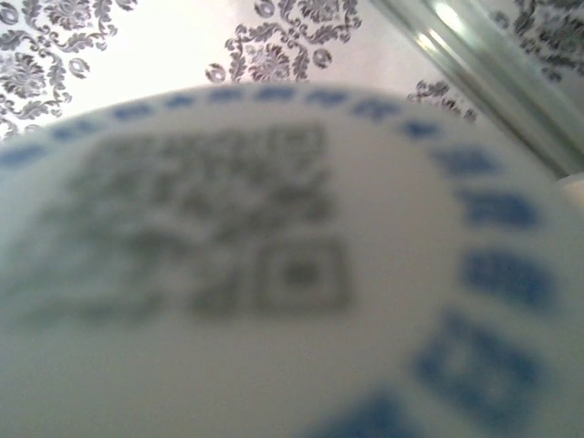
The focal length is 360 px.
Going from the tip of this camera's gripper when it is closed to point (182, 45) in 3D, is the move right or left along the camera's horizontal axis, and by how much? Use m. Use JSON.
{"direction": "left", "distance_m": 0.081}

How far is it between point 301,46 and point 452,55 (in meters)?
0.11

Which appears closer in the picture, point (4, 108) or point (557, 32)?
point (557, 32)

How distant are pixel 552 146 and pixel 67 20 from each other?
37.5 centimetres

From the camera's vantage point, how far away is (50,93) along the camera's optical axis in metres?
0.26

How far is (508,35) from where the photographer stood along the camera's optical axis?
0.804 feet

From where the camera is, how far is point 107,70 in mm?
261

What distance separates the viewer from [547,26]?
220mm

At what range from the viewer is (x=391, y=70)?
0.28 metres

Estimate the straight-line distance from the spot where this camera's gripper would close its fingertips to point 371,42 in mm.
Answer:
259

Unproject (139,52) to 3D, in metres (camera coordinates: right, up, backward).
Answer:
(-0.112, 0.125, -0.261)

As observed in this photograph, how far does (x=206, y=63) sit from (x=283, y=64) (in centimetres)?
5.8

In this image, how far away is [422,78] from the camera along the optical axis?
0.934 ft

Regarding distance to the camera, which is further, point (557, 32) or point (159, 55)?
point (159, 55)

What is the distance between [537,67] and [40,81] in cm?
35.8

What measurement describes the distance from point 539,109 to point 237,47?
232 millimetres

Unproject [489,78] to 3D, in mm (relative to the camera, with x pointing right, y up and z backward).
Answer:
(147, 107, -264)

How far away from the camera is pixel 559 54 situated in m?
0.23

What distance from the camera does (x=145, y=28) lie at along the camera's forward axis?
0.846ft

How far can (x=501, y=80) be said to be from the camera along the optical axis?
0.862 feet

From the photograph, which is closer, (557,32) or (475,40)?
(557,32)

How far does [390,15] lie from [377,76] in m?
0.04

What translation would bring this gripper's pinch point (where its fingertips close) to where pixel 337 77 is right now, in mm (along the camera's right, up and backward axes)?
(34, 149, -185)

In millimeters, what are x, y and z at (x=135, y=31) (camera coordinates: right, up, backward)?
(-114, 139, -258)
